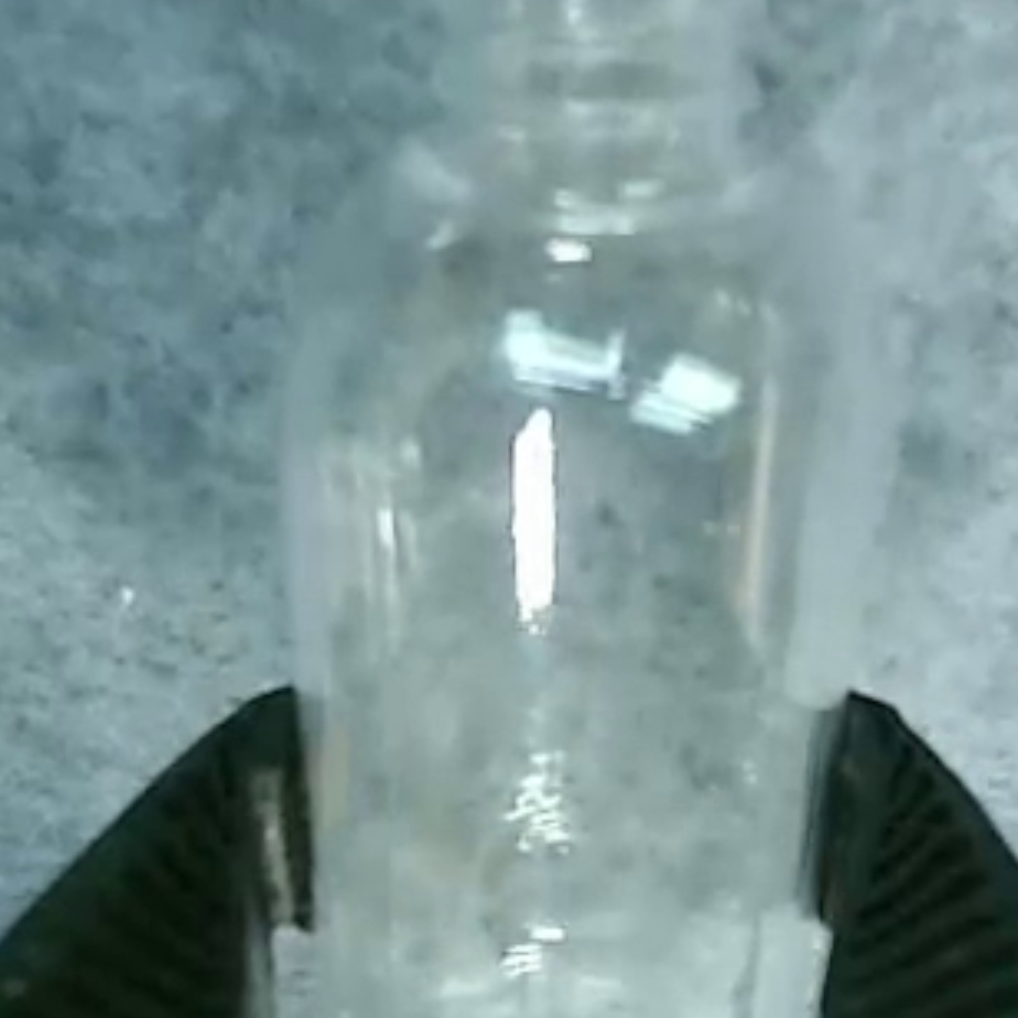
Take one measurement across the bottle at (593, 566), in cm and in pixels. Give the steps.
True span: about 4.4 cm
Endpoints: (293, 579), (808, 558)
Apparent span = sqrt((808 - 293)^2 + (579 - 558)^2) = 515 px
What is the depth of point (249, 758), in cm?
11.4
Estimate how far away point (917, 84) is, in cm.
10.8
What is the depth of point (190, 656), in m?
0.140
